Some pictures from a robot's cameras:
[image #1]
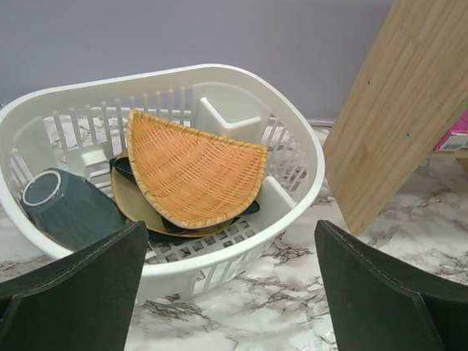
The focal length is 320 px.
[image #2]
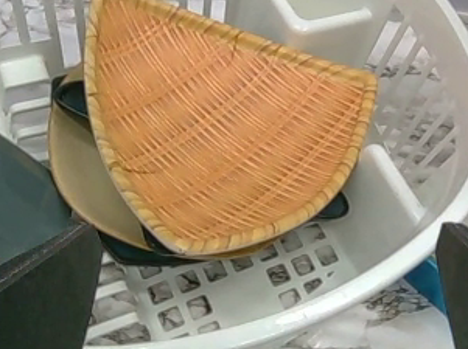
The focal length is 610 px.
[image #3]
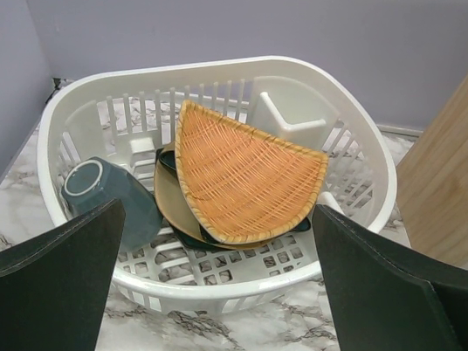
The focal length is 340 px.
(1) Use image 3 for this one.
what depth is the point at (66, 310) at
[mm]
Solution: Maybe 99 mm.
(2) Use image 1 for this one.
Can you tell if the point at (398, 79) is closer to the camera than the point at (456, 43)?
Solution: no
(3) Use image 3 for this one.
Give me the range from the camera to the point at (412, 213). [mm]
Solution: Its depth is about 542 mm.
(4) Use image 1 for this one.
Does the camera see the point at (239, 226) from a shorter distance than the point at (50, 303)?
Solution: no
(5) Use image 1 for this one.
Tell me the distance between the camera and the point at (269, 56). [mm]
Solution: It's about 666 mm away.
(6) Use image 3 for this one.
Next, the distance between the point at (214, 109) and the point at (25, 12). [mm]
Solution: Straight line: 368 mm.
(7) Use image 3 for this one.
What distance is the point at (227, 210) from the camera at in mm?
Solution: 431 mm or so.
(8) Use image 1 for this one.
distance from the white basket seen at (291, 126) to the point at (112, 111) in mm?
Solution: Estimated: 279 mm.
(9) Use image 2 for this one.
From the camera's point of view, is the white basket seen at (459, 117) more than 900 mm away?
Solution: no
